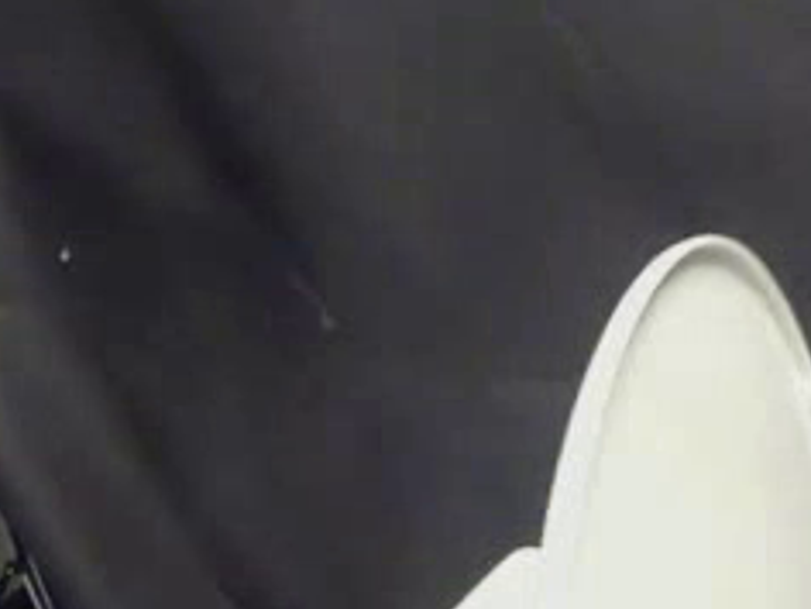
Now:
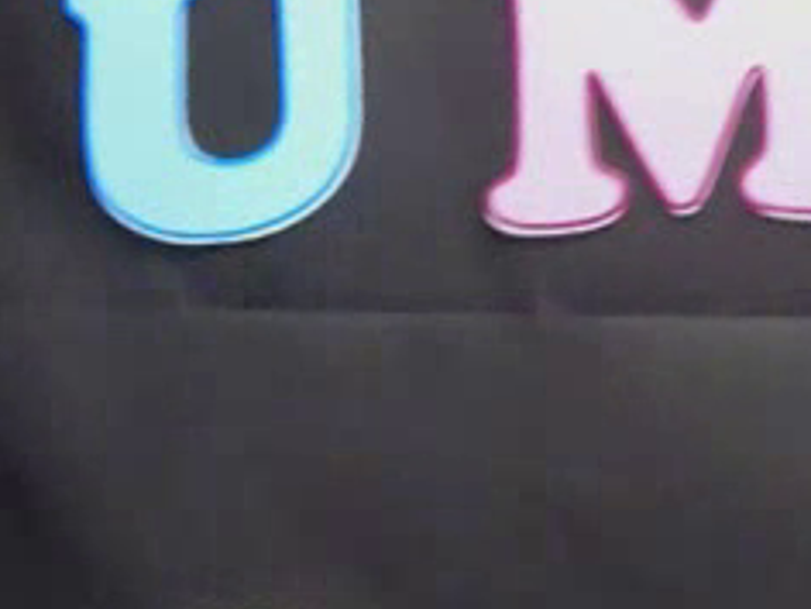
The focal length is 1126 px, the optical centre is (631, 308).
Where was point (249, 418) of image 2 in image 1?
[564, 65]
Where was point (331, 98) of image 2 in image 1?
out of view
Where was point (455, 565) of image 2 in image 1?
out of view
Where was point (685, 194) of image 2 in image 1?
out of view
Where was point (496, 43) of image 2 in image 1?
out of view
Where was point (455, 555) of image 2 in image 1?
out of view
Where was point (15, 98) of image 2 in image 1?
out of view
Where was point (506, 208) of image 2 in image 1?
out of view
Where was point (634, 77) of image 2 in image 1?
out of view
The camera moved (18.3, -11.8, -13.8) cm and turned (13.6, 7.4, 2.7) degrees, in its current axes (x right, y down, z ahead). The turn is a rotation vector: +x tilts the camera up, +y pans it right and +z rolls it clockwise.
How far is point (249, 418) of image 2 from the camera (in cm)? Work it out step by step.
Match in image 1: (564, 65)
Lens distortion: too large to triangulate
Depth by eye ≈ 97.1 cm
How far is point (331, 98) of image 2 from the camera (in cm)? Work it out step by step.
Match in image 1: out of view, so can't triangulate
Depth by eye ≈ 95.2 cm
